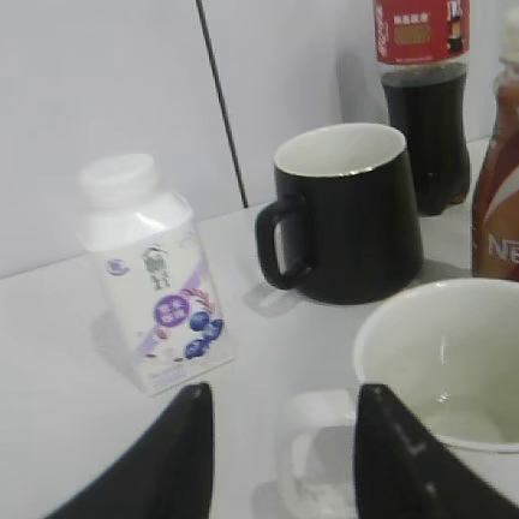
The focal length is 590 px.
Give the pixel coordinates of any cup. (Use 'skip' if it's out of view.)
(507,398)
